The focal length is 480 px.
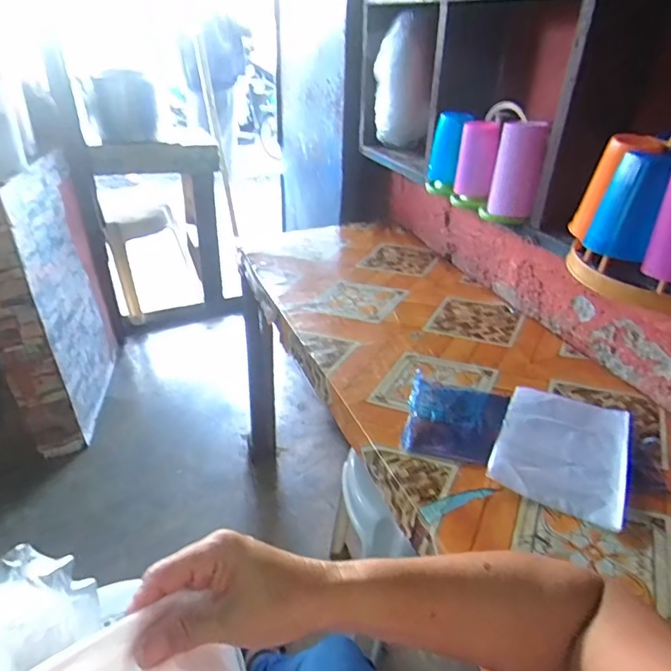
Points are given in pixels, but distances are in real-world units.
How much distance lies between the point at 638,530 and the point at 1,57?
1786mm

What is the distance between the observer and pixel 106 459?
1.717 m

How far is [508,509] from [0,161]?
4.664ft

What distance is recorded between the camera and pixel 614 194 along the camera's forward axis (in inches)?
20.73

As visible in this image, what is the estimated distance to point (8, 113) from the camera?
1.225 metres

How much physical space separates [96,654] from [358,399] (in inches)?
17.87

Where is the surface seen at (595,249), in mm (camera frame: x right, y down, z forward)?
(298, -98, 548)

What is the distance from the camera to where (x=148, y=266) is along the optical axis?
2016mm

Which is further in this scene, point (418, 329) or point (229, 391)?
point (229, 391)

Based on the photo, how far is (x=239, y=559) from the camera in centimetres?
28.7

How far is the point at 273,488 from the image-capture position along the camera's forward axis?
1325 millimetres

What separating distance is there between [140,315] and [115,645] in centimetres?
194.6

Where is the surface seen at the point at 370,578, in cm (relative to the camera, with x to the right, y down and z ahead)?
(2.2, 15.6, 30.8)

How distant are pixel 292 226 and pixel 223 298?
20.55 inches

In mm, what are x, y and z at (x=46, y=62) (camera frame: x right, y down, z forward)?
(-900, -849, 1493)

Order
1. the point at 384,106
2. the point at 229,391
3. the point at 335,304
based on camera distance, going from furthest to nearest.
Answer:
the point at 229,391 > the point at 384,106 > the point at 335,304

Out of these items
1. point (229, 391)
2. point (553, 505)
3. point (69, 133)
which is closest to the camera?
point (553, 505)

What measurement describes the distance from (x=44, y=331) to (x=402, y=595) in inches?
52.02

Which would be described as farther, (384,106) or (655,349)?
(384,106)

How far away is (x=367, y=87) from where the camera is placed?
3.623 ft

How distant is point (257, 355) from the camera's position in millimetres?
1227

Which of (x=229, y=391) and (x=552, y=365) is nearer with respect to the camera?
(x=552, y=365)

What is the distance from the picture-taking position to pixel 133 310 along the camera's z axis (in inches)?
79.30
